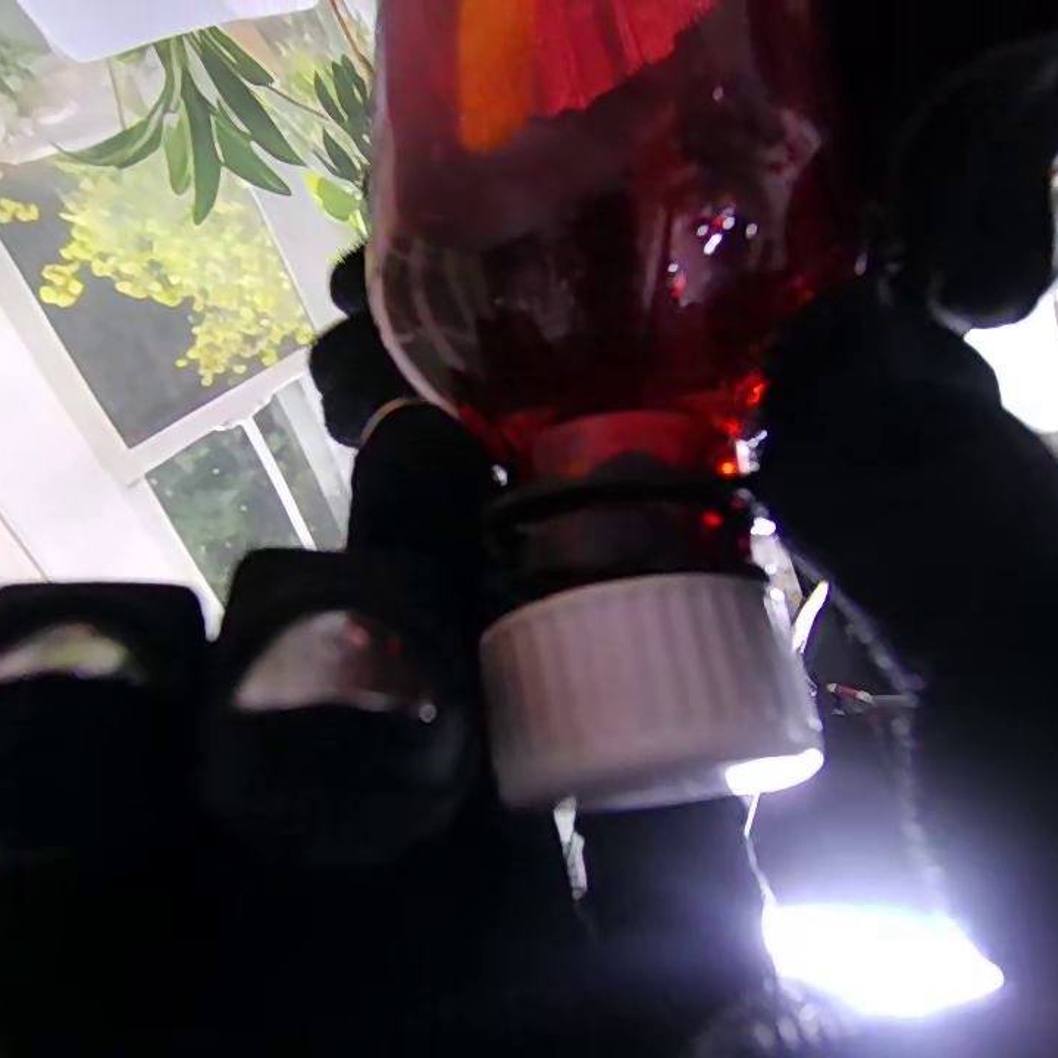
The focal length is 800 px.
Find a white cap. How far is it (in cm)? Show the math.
Pixel: (645, 681)
Endpoints: (637, 578), (663, 803)
Size in the image = √((663 - 637)² + (803 - 578)²) = 226 px
Physical size ≈ 2.1 cm
Distance = focal length · physical size / size in the image = 800 · 2.1 / 226 = 7.4 cm
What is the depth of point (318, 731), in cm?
6.1
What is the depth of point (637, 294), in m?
0.08
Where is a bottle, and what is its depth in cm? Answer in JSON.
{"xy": [613, 222], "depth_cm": 8.0}
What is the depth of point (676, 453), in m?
0.08
